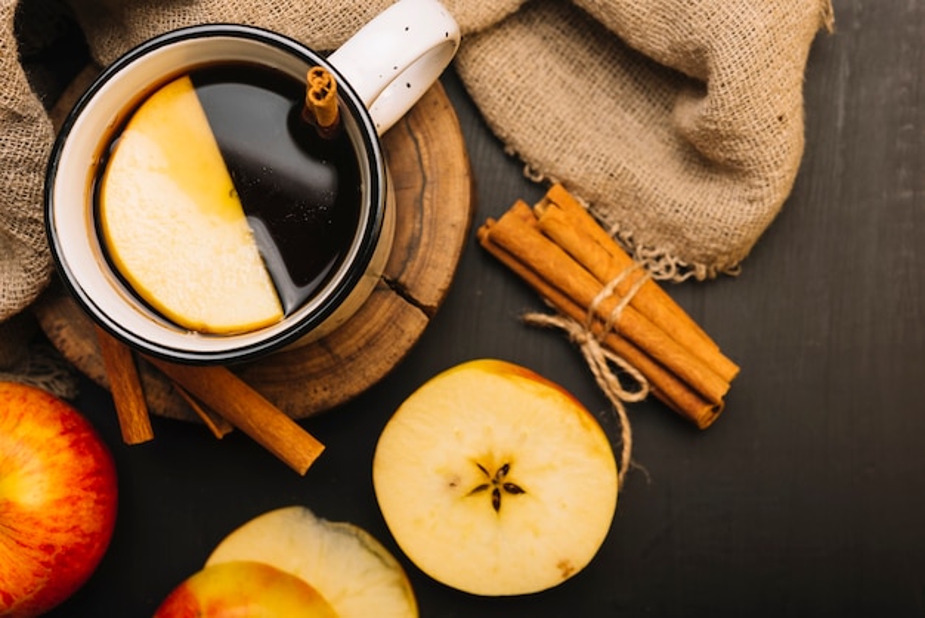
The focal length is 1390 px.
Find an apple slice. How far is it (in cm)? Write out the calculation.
Position in the image: (182, 219)
Edges: (141, 107), (223, 331)
Size in the image = sqrt((223 - 141)**2 + (331 - 107)**2) = 239 px
Actual size ~ 6.4 cm
Depth = focal length * actual size / size in the image = 1390 * 6.4 / 239 = 37.2 cm
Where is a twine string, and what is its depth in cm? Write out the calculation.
Position in the image: (603, 355)
Edges: (594, 299), (621, 488)
Size in the image = sqrt((621 - 594)**2 + (488 - 299)**2) = 191 px
Actual size ~ 6.0 cm
Depth = focal length * actual size / size in the image = 1390 * 6.0 / 191 = 43.7 cm
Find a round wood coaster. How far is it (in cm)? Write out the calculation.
Position in the image: (380, 315)
Edges: (105, 386), (472, 209)
Size in the image = sqrt((472 - 105)**2 + (386 - 209)**2) = 407 px
Actual size ~ 12.1 cm
Depth = focal length * actual size / size in the image = 1390 * 12.1 / 407 = 41.3 cm
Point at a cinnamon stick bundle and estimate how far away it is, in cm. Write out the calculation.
Position in the image: (618, 315)
Edges: (512, 209), (721, 401)
Size in the image = sqrt((721 - 512)**2 + (401 - 209)**2) = 284 px
Actual size ~ 8.8 cm
Depth = focal length * actual size / size in the image = 1390 * 8.8 / 284 = 43.1 cm
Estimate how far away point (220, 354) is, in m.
0.36
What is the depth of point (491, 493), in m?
0.42
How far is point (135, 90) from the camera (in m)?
0.37
